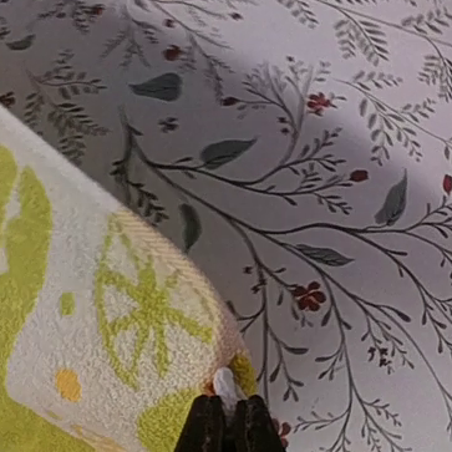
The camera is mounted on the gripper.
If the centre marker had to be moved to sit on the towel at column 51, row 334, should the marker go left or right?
left
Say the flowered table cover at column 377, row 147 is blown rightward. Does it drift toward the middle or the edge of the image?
the edge
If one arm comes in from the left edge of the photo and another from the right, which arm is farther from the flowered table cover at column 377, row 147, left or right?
left
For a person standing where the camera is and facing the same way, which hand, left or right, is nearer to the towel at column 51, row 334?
left
